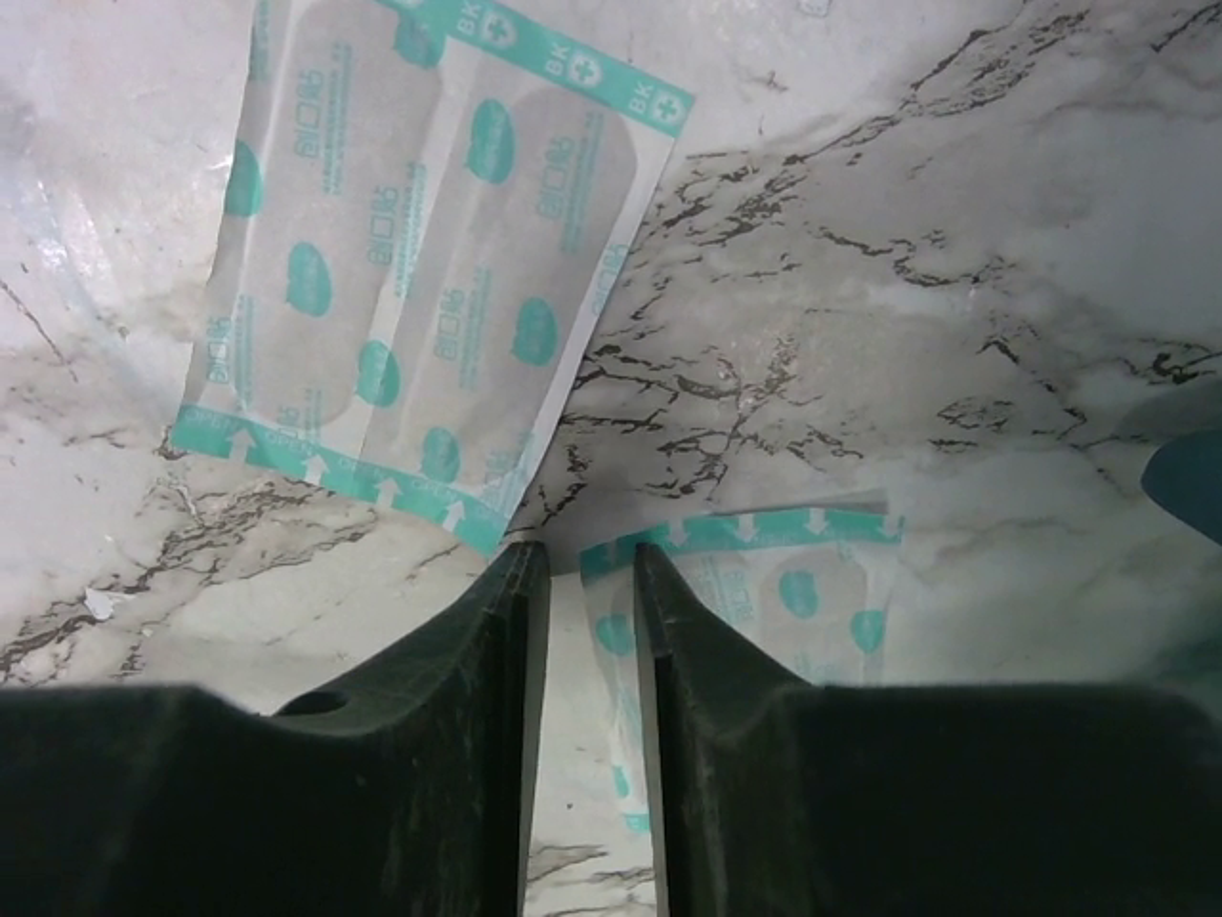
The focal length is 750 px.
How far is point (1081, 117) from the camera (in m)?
0.119
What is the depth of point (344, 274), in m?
0.126
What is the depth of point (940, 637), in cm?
16.4
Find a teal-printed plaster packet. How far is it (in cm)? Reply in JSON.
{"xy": [447, 163], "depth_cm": 11.9}
